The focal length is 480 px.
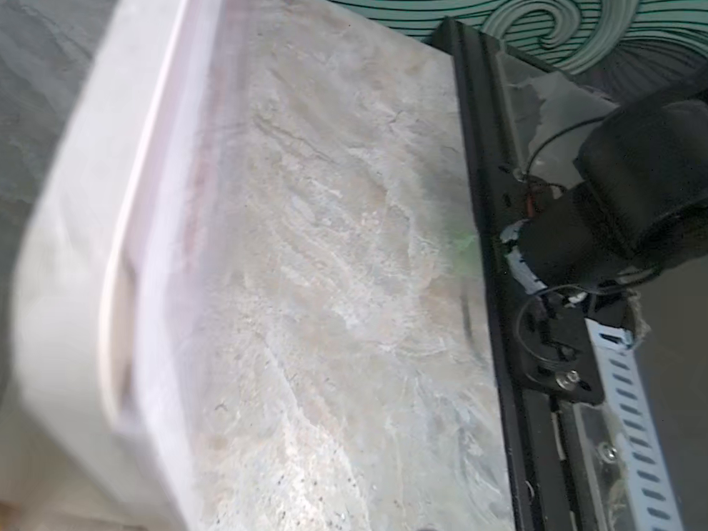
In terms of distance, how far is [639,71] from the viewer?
0.683 meters

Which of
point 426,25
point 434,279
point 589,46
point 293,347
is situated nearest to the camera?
point 293,347

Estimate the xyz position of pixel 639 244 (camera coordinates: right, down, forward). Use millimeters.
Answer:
(162, -11, 351)

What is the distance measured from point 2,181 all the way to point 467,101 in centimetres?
43.3

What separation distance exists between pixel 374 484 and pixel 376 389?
2.07 inches

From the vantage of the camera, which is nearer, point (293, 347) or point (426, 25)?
point (293, 347)

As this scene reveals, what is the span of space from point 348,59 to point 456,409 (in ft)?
1.001

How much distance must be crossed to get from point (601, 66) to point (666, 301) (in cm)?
29.4

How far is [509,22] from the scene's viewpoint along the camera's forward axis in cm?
61.4

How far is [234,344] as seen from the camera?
0.885ft

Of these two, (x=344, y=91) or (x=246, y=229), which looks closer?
(x=246, y=229)

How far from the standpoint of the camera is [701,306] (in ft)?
1.752

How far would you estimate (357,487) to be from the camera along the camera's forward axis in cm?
27.0

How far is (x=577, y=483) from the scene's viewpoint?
35.1 cm

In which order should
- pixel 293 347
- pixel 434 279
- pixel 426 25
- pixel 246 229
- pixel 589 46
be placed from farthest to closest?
1. pixel 589 46
2. pixel 426 25
3. pixel 434 279
4. pixel 246 229
5. pixel 293 347

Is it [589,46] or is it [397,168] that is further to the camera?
[589,46]

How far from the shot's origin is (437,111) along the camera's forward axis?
49.3 centimetres

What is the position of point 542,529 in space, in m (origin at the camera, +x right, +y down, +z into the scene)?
(0.104, 0.146, 0.322)

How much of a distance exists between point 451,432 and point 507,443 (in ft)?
0.141

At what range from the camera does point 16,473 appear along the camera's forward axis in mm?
181

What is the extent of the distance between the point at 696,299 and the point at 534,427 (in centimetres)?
26.4

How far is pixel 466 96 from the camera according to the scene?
1.742 feet

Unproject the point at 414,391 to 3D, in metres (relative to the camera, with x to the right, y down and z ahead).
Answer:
(0.033, 0.074, 0.322)
